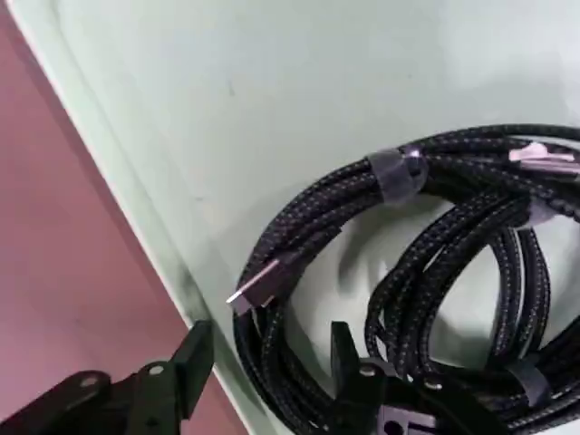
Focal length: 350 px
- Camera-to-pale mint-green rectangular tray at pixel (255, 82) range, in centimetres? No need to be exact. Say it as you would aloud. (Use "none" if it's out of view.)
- fifteen centimetres
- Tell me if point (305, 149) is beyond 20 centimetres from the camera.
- nope
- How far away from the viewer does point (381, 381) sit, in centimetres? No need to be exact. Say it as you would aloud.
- ten centimetres
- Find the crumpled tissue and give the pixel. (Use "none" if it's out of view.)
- none
